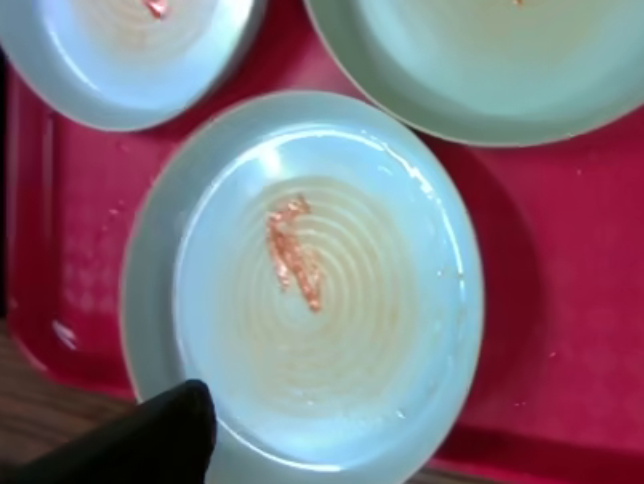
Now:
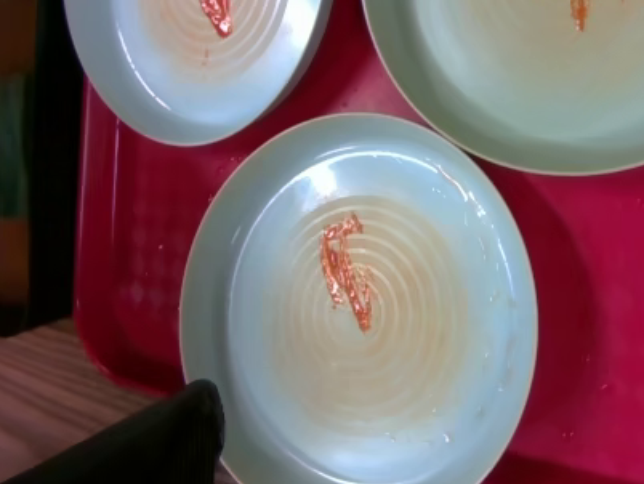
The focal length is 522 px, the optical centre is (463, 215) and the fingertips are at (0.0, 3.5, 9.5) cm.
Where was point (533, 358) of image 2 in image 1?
[481, 331]
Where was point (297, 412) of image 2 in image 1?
[247, 397]
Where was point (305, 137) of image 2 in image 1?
[246, 118]
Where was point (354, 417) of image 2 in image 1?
[305, 398]
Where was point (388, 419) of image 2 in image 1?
[340, 398]
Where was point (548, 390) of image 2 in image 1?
[499, 360]
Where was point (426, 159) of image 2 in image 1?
[371, 137]
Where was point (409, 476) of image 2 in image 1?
[360, 454]
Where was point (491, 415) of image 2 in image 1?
[441, 389]
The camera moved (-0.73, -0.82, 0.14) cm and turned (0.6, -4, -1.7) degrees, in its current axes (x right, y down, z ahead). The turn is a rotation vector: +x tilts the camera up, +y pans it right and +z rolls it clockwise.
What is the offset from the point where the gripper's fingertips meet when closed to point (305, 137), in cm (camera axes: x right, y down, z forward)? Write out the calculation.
Same point in image 1: (246, 118)
Lens distortion: small
With the camera's turn undone = (246, 118) rotated by (-0.6, 4, 1.7) degrees = (291, 120)
Parallax in y = 120 − 137 = -17 px
Pixels from centre = 120 − 215 = -95 px
Depth = (focal length × move down − pixels from centre × move ahead) ÷ parallax = (522 × (-0.82) − (-95) × 0.14) ÷ (-17) = (-428.04 − (-13.3)) ÷ (-17) = -414.74 ÷ (-17) = 24.4 cm
Right of the camera = (x − centre x) × depth ÷ focal length = (305 − 463) × 24.4 ÷ 522 = -7.4 cm
Down from the camera = (y − centre y) × depth ÷ focal length = (137 − 215) × 24.4 ÷ 522 = -3.6 cm
From the fingertips = (right, down, depth) − fingertips = (-7.4, -3.6, 24.4) − (0.0, 3.5, 9.5) = (-7.4, -7.1, 14.9) cm
Is that point where the fingertips would close? no
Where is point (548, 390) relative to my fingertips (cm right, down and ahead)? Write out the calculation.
Same point in image 1: (499, 360)
Lens distortion: small
With the camera's turn undone = (499, 360) rotated by (-0.6, 4, 1.7) degrees = (532, 369)
Parallax in y = 369 − 390 = -21 px
Pixels from centre = 369 − 215 = 154 px
Depth = (focal length × move down − pixels from centre × move ahead) ÷ parallax = (522 × (-0.82) − 154 × 0.14) ÷ (-21) = (-428.04 − 21.56) ÷ (-21) = -449.6 ÷ (-21) = 21.4 cm
Right of the camera = (x − centre x) × depth ÷ focal length = (548 − 463) × 21.4 ÷ 522 = 3.5 cm
Down from the camera = (y − centre y) × depth ÷ focal length = (390 − 215) × 21.4 ÷ 522 = 7.2 cm
From the fingertips = (right, down, depth) − fingertips = (3.5, 7.2, 21.4) − (0.0, 3.5, 9.5) = (3.5, 3.7, 11.9) cm
Is that point where the fingertips would close? no
